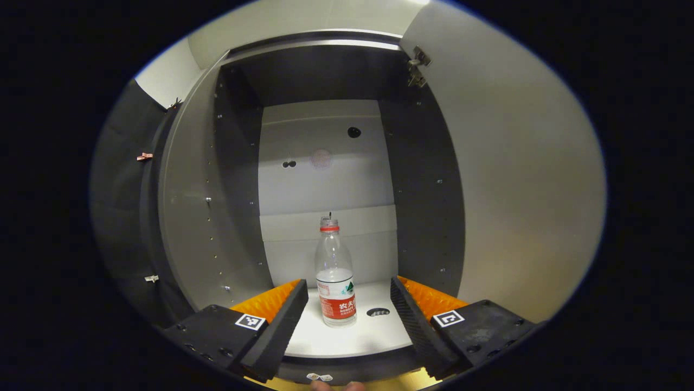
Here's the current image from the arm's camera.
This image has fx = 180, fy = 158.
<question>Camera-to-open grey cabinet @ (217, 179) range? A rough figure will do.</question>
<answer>23 cm</answer>
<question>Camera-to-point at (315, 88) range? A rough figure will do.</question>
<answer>38 cm</answer>
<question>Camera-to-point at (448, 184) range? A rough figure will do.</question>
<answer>21 cm</answer>
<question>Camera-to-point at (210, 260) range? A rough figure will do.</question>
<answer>18 cm</answer>
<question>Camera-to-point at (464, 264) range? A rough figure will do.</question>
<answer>17 cm</answer>
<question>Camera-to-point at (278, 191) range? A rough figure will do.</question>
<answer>42 cm</answer>
